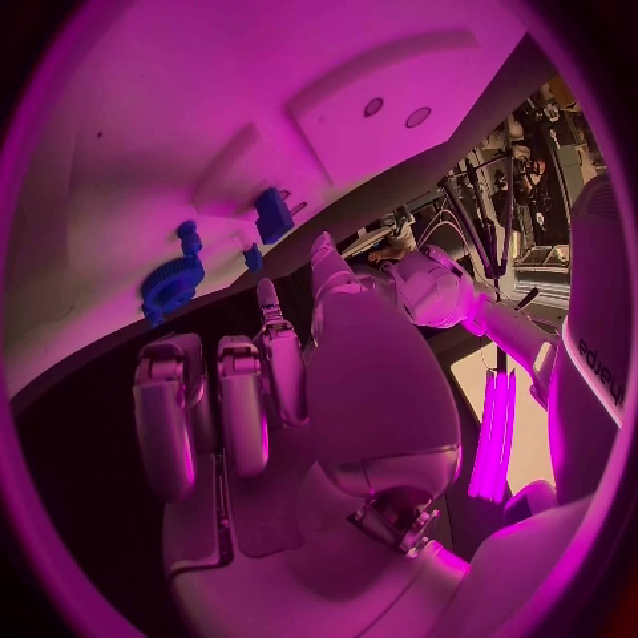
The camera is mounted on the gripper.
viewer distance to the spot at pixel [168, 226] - 8cm
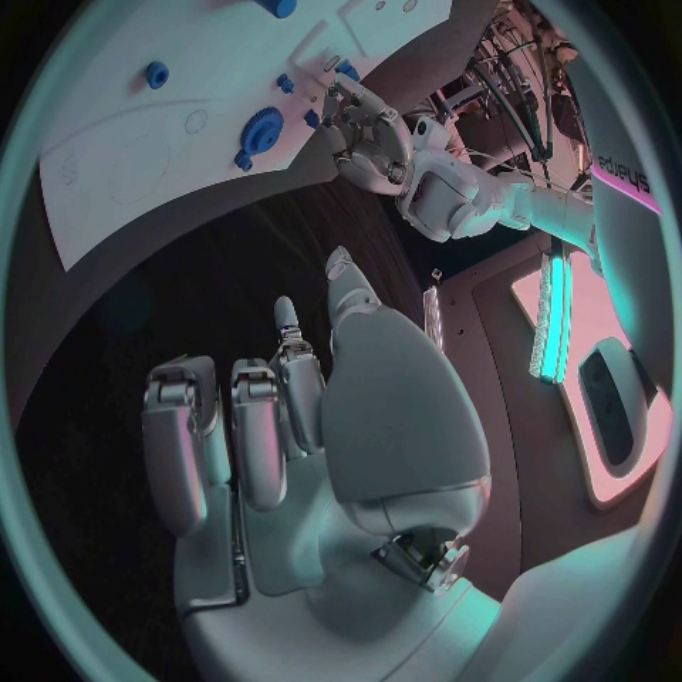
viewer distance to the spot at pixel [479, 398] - 134cm
